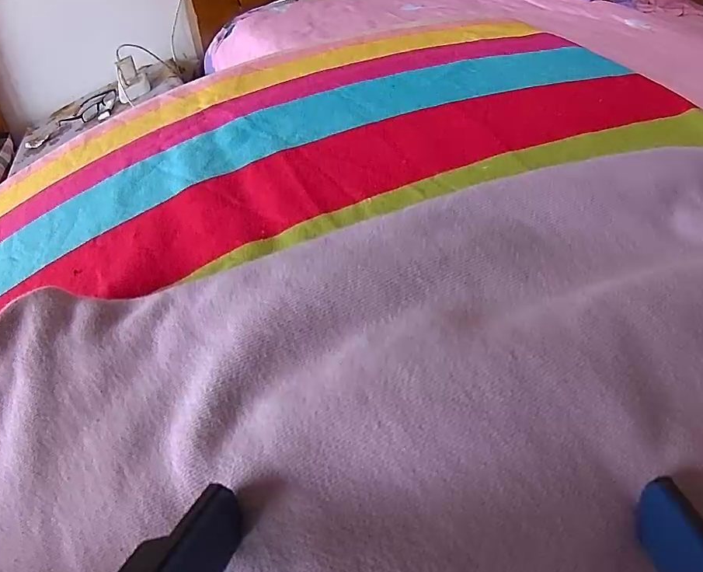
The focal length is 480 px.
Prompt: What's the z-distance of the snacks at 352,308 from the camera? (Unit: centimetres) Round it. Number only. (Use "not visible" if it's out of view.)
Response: not visible

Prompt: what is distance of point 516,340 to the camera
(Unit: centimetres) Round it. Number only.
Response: 13

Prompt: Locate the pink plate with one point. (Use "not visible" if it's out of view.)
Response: not visible

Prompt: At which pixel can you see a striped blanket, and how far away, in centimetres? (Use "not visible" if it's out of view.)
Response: 302,154, 24 cm

